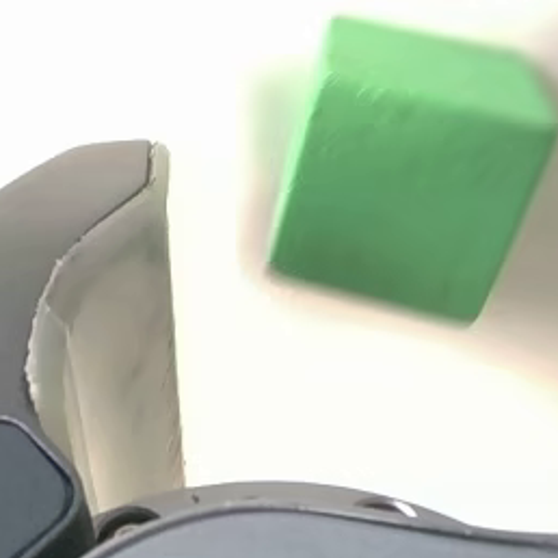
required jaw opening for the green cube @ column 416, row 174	3.9 cm.
